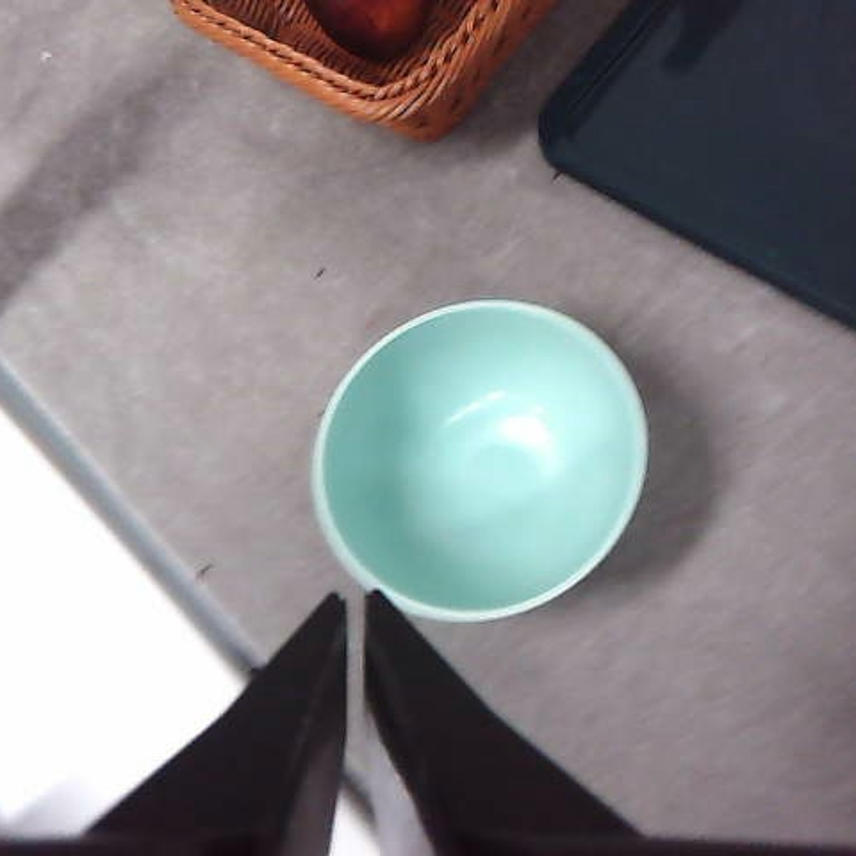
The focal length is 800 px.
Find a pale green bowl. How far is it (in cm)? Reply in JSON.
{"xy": [480, 457], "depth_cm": 34.5}
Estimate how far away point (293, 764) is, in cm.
7.6
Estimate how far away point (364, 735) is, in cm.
32.5
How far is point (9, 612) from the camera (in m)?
0.405
